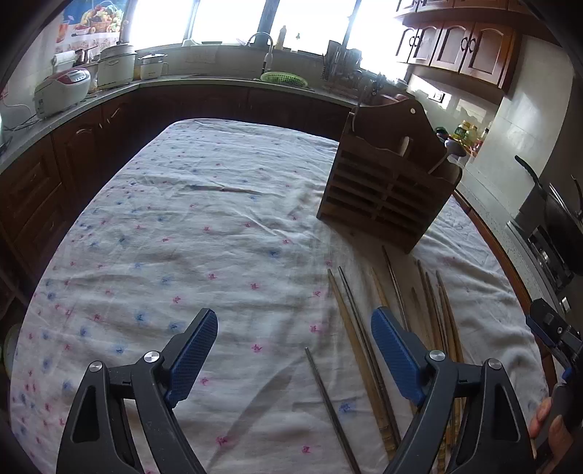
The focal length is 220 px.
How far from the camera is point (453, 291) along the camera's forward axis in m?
0.253

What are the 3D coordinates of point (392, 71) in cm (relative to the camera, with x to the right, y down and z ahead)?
(85.4, -155.8, 135.3)

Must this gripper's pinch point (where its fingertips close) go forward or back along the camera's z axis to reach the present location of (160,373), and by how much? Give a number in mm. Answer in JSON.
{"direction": "back", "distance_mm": 70}

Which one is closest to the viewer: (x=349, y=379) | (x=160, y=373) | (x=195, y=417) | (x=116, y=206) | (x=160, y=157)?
(x=160, y=373)

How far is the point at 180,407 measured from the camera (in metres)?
0.110

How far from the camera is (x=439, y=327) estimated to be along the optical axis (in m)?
0.205

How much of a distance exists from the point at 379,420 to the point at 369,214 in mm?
226

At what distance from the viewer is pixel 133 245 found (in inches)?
7.40

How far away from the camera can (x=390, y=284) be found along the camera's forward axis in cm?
23.5

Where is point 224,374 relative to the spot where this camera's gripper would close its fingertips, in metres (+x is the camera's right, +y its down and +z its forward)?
(-0.050, 0.054, 0.006)

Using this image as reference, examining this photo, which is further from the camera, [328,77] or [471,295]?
[328,77]

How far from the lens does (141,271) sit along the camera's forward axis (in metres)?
0.173

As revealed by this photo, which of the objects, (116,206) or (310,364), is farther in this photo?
(116,206)

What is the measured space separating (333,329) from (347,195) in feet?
0.512

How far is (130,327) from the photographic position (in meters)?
0.136

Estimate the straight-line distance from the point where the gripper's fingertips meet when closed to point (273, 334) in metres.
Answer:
0.053

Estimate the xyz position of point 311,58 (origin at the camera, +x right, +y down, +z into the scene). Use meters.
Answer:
(0.120, -1.408, 1.208)

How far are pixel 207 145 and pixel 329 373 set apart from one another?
41.5cm

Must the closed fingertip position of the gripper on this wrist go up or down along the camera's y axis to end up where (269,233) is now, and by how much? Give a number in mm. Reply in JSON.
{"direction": "up", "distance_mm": 52}

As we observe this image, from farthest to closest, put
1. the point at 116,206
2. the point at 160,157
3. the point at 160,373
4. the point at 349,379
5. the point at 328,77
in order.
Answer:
the point at 328,77 → the point at 160,157 → the point at 116,206 → the point at 349,379 → the point at 160,373

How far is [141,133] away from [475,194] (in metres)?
1.716

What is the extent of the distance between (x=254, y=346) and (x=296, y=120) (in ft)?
4.154

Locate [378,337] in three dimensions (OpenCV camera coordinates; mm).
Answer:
(42, 44, 102)

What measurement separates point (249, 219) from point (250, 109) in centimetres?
112.2

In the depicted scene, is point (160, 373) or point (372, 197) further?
point (372, 197)

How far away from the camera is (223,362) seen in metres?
0.143

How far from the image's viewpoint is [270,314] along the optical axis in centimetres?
18.0
